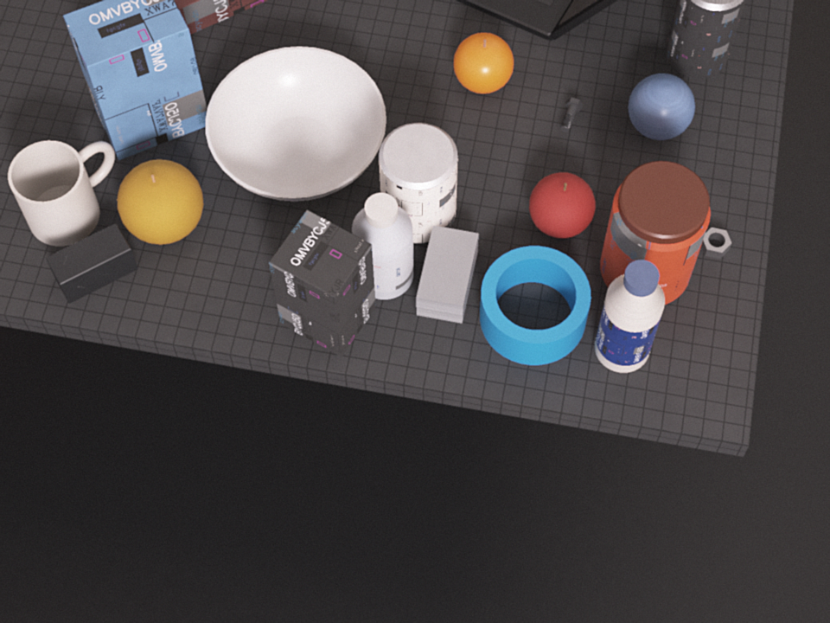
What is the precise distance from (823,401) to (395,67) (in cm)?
113.7

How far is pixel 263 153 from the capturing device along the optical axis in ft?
5.006

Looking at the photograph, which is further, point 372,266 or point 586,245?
point 586,245

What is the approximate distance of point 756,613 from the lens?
2244 mm

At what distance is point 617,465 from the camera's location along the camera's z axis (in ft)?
7.713

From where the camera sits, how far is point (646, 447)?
2364 millimetres

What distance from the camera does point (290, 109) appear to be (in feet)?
5.081

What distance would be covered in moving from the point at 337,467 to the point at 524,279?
96.5cm

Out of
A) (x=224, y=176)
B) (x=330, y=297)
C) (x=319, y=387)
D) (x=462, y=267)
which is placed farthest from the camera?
(x=319, y=387)

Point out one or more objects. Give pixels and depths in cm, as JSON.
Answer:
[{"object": "bottle", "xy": [387, 244], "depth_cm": 136.9}, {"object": "bowl", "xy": [296, 123], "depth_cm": 154.2}]

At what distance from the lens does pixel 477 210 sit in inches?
59.00

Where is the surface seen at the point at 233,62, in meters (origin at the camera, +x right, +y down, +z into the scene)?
(-0.192, -0.263, 1.582)

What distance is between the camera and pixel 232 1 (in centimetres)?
158.8

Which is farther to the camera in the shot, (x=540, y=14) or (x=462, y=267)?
(x=540, y=14)

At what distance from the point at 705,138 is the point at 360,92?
0.358 m

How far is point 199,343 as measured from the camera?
143.4 centimetres

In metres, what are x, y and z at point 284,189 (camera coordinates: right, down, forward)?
(-0.131, -0.122, 1.498)

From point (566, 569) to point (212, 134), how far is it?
1063 millimetres
